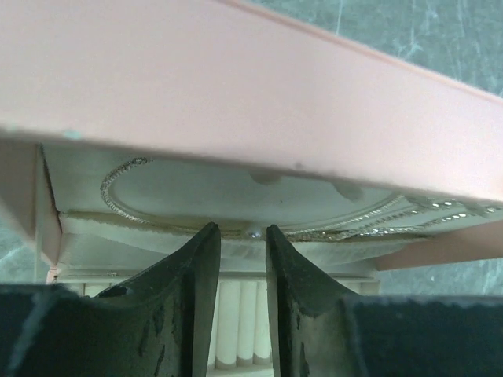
| lateral gap to the small pearl at [257, 232] | Right 0.7cm. |
| fingertips to the small pearl at [257, 232] along approach axis | 1.5cm. |
